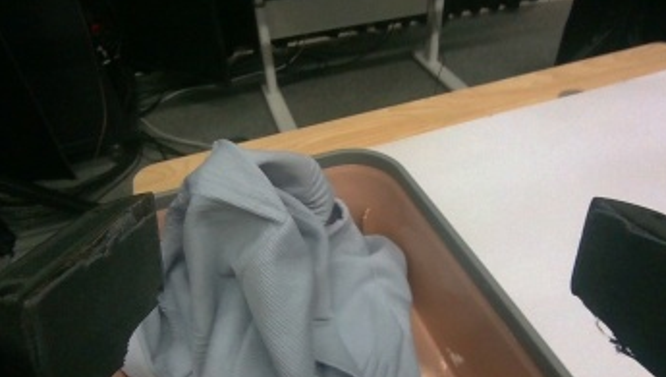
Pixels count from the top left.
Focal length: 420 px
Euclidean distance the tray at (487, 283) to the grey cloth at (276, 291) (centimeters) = 11
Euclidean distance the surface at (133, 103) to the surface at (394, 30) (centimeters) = 137
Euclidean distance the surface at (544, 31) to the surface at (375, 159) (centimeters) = 239
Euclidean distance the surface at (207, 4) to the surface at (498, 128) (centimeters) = 139
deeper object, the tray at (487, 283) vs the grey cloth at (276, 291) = tray
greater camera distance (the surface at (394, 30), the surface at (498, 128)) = surface at (394, 30)
